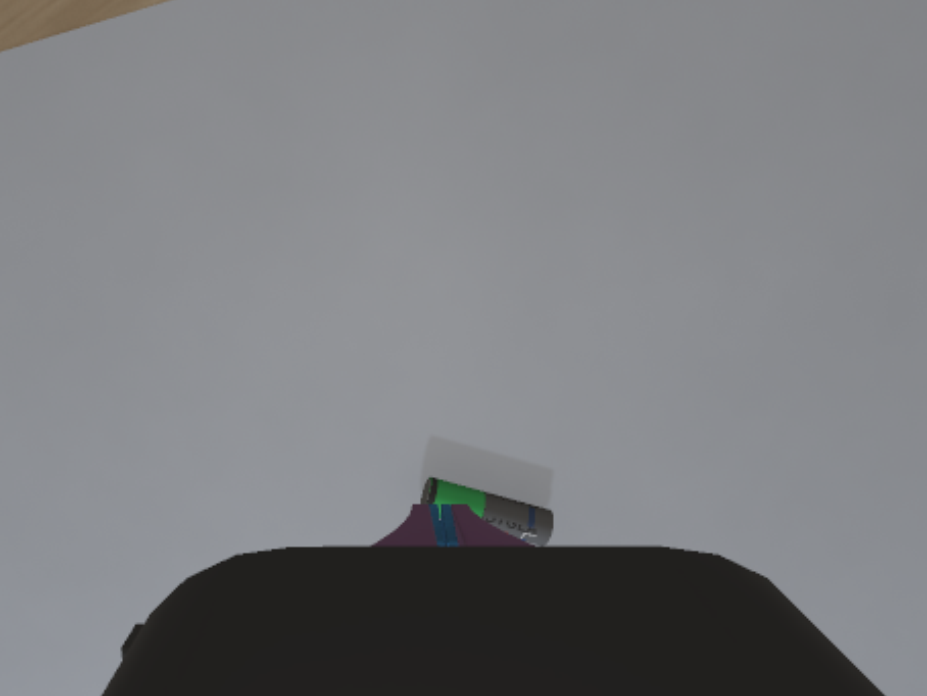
(1) What lateral correction lines the TCP up with the battery, in mm?
Solution: 28 millimetres right
(2) you're the gripper. is the surface at x=754, y=307 less than 200 millimetres from your fingertips?
Solution: yes
(3) what's the side-to-side gap from the fingers to the surface at x=760, y=84
Give it in mm.
Solution: 118 millimetres right
(4) Tell me the end-effector-frame translation to the surface at x=599, y=184. Give it in mm.
Solution: 64 millimetres right / 77 millimetres up / 104 millimetres forward
(5) What forward advance puts the fingertips level with the battery, in mm?
Solution: approx. 85 millimetres
